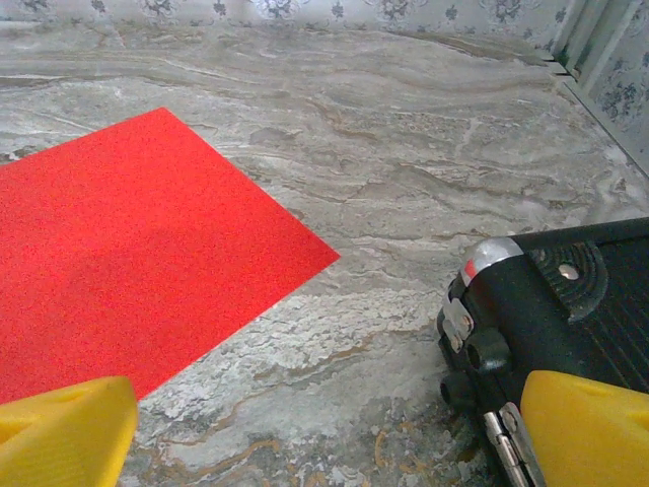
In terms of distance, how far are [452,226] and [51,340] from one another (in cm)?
20.5

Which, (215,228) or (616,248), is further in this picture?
(215,228)

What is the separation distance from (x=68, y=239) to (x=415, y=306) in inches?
7.16

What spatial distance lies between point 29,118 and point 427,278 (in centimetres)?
29.2

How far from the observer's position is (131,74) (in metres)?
0.323

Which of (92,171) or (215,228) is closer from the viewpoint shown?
(215,228)

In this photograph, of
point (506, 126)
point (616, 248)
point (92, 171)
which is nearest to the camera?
point (616, 248)

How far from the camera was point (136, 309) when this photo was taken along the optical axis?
0.181 meters

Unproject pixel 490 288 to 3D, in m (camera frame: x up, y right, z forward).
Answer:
(-0.014, 0.052, 0.125)

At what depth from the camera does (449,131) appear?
0.941 feet

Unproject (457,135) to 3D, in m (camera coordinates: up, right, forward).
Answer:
(0.078, 0.095, 0.283)

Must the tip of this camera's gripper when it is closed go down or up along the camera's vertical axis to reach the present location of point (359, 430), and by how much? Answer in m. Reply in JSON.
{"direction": "down", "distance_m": 0.036}

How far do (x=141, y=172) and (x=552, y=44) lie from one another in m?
0.435

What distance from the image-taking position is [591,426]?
0.072m

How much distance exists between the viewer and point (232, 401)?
15.7 centimetres

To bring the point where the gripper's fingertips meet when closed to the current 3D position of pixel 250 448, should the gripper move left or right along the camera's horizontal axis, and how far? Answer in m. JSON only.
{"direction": "left", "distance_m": 0.029}

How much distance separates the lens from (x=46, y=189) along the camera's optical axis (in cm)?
23.1

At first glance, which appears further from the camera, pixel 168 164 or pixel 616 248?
pixel 168 164

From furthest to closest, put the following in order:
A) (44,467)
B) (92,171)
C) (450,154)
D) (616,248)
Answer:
(450,154) > (92,171) > (616,248) > (44,467)

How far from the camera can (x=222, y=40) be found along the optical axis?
14.61 inches

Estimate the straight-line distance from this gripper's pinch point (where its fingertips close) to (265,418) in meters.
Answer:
0.072

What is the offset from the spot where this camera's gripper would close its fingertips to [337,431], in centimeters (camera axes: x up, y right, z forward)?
(-3.6, 0.3, 5.7)

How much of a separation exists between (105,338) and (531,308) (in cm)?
16.8

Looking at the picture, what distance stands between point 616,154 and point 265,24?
0.333 m

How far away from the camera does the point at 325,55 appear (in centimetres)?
35.9

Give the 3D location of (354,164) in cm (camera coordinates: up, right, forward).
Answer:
(5.1, 1.8, 25.7)

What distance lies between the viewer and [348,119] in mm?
292
